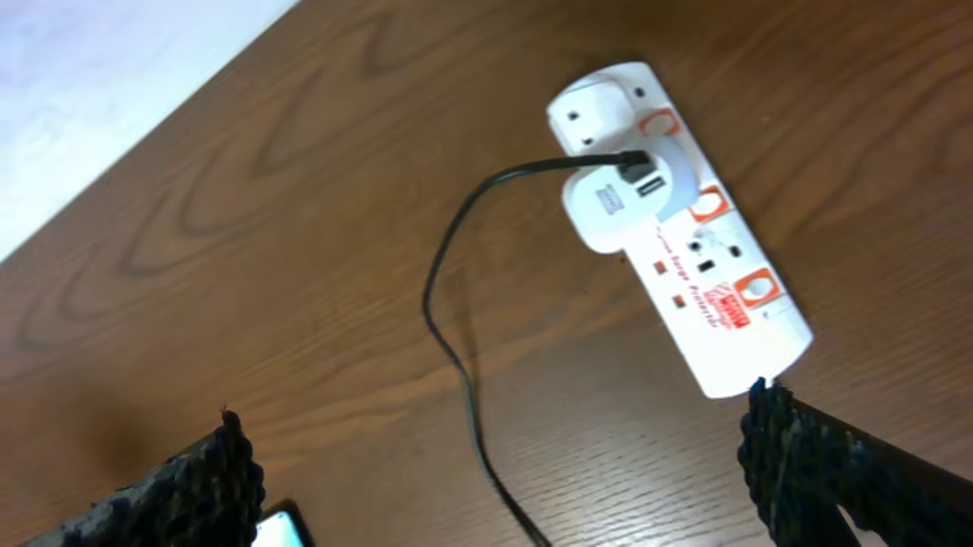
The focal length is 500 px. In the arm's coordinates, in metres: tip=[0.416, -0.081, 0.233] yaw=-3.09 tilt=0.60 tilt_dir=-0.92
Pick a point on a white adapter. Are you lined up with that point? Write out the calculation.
White adapter: at (657, 211)
Spot straight below the gripper: (619, 345)
Gap right in the picture ≈ 0.026 m
Gap up in the picture ≈ 0.078 m
Picture right, in the arm's axes = (cos(yaw), sin(yaw)) = (cos(-3.09), sin(-3.09)) = (-0.999, -0.052)
Picture up, in the arm's axes = (-sin(yaw), cos(yaw)) = (0.052, -0.999)
Move = gap right × picture right + gap up × picture up = 0.026 × (-0.999, -0.052) + 0.078 × (0.052, -0.999) = (-0.022, -0.079) m
Target = tip + move = (0.416, -0.081) + (-0.022, -0.079) = (0.394, -0.160) m
Distance to move = √((-0.022)² + (-0.079)²) = 0.082 m
Lined up (within 0.02 m)? 0.082 ≥ 0.02, so no
